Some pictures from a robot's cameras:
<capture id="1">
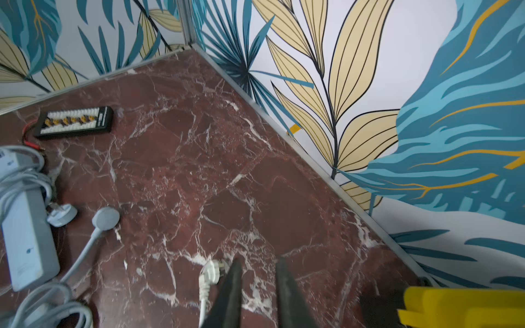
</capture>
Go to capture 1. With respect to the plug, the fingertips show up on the right side of the frame.
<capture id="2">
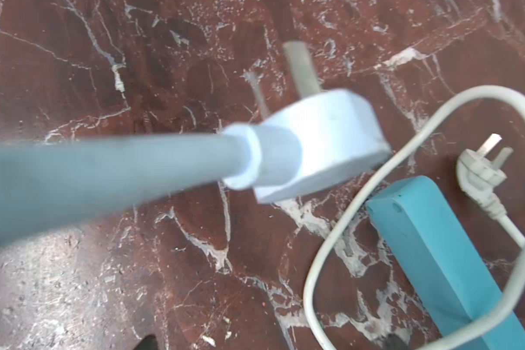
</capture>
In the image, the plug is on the right.
